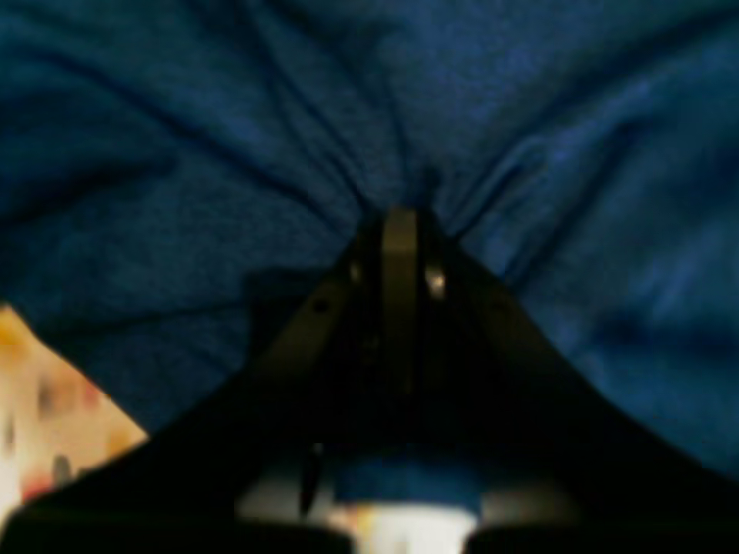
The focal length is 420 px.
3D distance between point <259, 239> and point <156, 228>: 3 centimeters
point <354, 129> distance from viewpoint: 11 centimeters
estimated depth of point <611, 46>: 10 centimeters
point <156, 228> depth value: 12 centimeters
